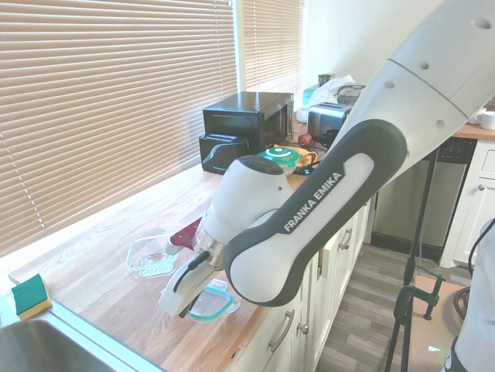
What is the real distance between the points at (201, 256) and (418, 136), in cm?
32.6
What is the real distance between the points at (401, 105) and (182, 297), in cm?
37.4
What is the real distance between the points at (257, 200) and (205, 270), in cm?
14.1
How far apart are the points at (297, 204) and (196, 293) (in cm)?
26.8
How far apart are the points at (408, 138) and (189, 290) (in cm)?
34.4
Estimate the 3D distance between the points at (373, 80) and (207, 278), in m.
0.381
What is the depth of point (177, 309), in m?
0.453
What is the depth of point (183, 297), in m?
0.445
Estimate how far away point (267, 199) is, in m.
0.431
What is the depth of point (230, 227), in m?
0.449
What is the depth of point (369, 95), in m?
0.330
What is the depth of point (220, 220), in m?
0.450
